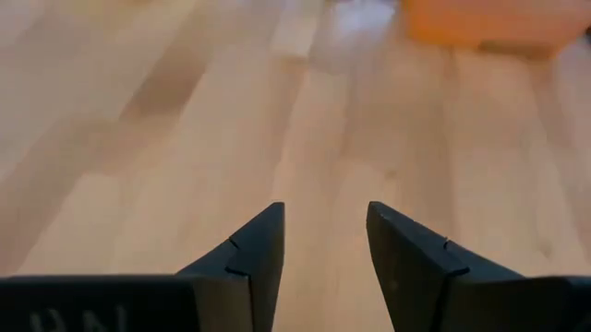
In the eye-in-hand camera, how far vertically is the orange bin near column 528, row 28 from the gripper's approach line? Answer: In the tool frame, the up-or-down offset from the tool line to the orange bin is 87 mm up.
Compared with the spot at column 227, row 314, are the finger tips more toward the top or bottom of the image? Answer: The finger tips are closer to the top edge than the spot at column 227, row 314.
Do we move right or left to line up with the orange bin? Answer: Horizontally, the orange bin is offset from the gripper to the right.
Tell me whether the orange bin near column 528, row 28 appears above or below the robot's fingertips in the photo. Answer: The orange bin near column 528, row 28 appears above the robot's fingertips in the photo.
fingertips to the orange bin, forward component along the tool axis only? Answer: The orange bin lies ahead of the gripper tips, along the gripper axis, by 235 mm.
